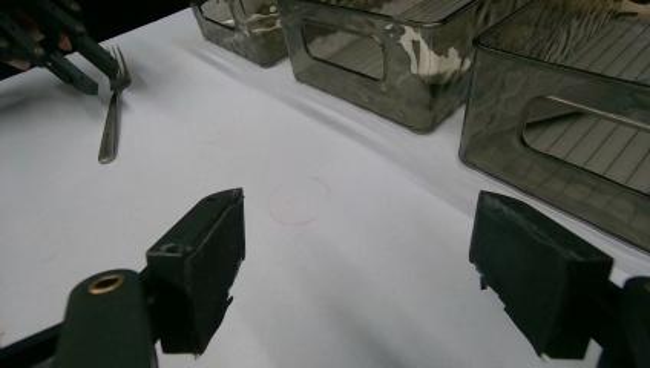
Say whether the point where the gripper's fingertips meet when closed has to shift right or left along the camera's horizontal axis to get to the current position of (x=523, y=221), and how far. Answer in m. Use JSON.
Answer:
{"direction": "right", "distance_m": 0.037}

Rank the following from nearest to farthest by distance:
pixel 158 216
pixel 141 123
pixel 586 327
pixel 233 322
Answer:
pixel 586 327 < pixel 233 322 < pixel 158 216 < pixel 141 123

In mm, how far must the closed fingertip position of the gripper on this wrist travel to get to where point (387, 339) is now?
73

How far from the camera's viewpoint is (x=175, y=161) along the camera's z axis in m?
0.261

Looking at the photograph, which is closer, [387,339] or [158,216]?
[387,339]

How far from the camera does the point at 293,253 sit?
0.607 ft

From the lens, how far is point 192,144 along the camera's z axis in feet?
0.893

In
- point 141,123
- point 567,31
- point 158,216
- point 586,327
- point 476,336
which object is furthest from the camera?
point 141,123

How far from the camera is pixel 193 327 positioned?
0.219 feet

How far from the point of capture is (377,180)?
0.212 meters

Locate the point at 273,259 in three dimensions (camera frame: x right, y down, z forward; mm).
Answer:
(-28, 42, 184)

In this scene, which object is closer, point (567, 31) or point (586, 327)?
point (586, 327)

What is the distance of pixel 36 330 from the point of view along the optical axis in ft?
0.585

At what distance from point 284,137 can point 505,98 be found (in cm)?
15.4

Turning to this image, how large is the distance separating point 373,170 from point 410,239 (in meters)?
0.057

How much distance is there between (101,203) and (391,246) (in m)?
0.209

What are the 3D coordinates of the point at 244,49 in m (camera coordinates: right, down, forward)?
(-0.084, -0.141, 0.349)

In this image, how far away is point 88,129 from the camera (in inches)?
12.59

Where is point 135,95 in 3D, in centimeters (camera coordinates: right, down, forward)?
(-20.0, -9.3, 35.1)

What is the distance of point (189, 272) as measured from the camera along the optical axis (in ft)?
0.209

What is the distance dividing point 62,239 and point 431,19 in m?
0.390

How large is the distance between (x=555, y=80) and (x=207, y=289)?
6.07 inches

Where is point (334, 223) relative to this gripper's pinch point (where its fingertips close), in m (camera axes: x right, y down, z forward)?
(-0.003, 0.016, 0.082)

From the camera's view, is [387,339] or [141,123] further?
[141,123]

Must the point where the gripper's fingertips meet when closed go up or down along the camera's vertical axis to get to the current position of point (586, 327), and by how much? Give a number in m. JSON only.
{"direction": "down", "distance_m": 0.022}

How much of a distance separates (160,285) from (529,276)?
78 millimetres

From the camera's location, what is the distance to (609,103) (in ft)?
0.422
